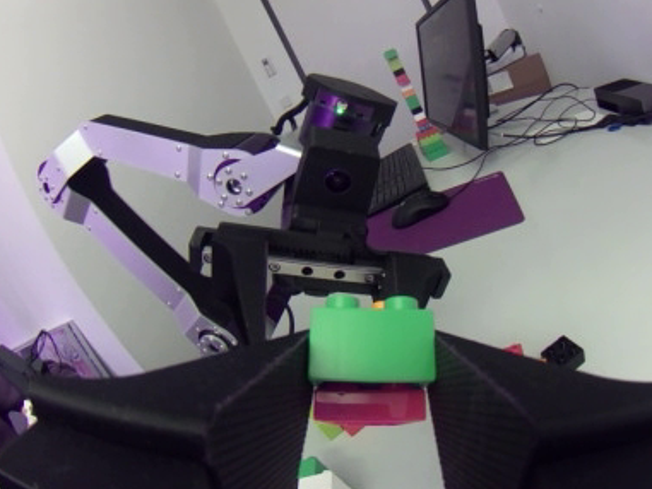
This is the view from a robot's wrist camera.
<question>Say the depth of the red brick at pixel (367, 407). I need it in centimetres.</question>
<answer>9.9</answer>
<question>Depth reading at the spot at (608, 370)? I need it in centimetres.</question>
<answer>27.4</answer>
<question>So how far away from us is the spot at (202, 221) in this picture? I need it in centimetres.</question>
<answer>171.8</answer>
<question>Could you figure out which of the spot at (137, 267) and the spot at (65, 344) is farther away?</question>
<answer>spot at (65, 344)</answer>
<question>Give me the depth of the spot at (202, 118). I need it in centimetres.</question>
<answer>194.0</answer>
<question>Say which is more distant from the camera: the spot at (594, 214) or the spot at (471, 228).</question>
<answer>spot at (471, 228)</answer>
